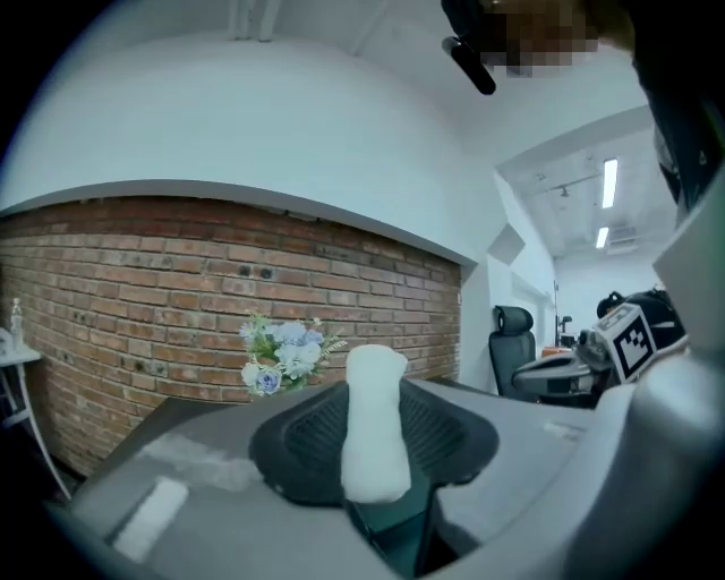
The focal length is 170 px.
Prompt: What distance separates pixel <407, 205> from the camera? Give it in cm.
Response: 65.5 centimeters

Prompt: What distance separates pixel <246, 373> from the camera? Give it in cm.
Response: 24.0 centimeters

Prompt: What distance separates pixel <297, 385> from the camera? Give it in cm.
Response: 31.4 centimeters

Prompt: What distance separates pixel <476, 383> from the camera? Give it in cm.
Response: 82.3 centimeters

